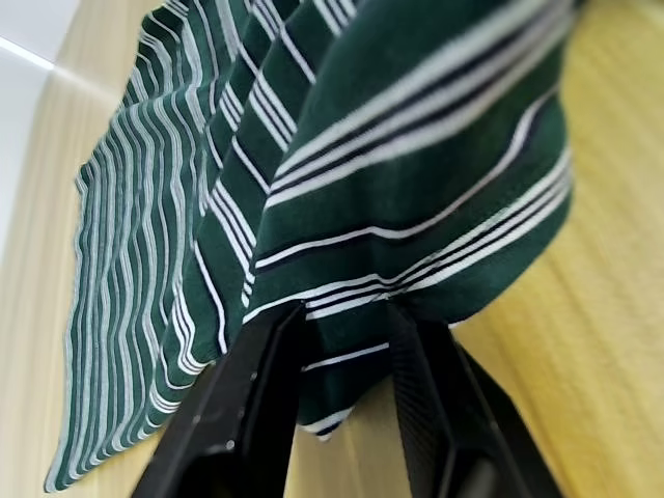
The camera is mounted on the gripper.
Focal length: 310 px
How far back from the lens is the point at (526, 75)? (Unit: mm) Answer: The camera is 88 mm from the point at (526, 75).
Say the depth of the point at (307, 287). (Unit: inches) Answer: Depth: 3.8 in.
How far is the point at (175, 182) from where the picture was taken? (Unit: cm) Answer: Close to 19.3 cm.
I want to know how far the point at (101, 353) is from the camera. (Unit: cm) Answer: Estimated at 20.3 cm.
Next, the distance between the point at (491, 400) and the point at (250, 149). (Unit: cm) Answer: Straight line: 12.5 cm.
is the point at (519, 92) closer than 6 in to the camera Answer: yes
